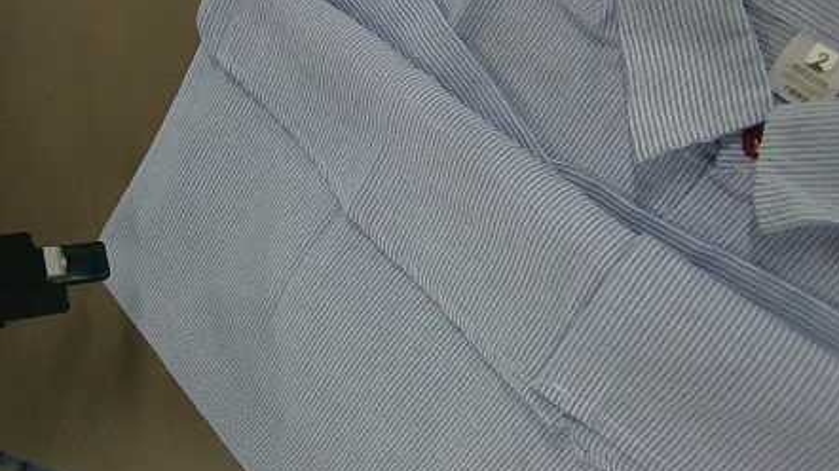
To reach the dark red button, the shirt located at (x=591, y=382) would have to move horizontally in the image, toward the right.
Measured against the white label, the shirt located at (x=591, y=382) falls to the left in the image.
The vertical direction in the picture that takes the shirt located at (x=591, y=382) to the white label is up.
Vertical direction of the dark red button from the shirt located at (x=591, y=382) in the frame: up
